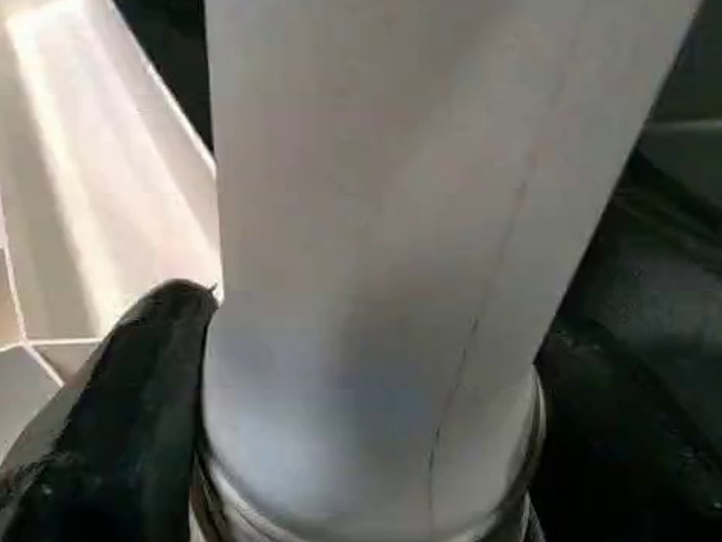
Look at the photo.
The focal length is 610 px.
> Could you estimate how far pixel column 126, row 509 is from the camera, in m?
0.062m.
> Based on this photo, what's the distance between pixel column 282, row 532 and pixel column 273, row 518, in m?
0.002m.
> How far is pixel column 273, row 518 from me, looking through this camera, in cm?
7.7cm.
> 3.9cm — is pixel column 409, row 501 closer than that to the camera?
Nope.
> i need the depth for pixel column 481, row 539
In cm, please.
8.1cm.
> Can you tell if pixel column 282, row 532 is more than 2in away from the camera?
Yep.
